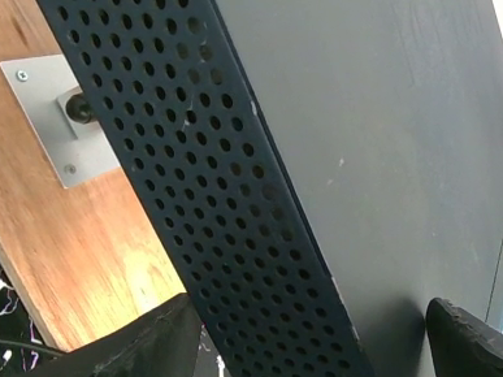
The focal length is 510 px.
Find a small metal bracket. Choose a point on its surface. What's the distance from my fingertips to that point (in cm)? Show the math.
Where the fingertips would meet: at (313, 309), depth: about 14.9 cm
Small metal bracket: at (42, 82), depth: about 39.0 cm
Ahead = object depth - fingertip depth = 39.0 - 14.9 = 24.1 cm
Right of the fingertips: about -21.4 cm
Down from the fingertips: about -14.5 cm
Total distance = sqrt(ahead^2 + right^2 + down^2) = sqrt(24.1^2 + (-21.4)^2 + (-14.5)^2) = 35.3 cm
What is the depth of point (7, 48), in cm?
37.2
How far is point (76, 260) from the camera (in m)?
0.390
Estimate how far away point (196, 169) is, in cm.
11.0
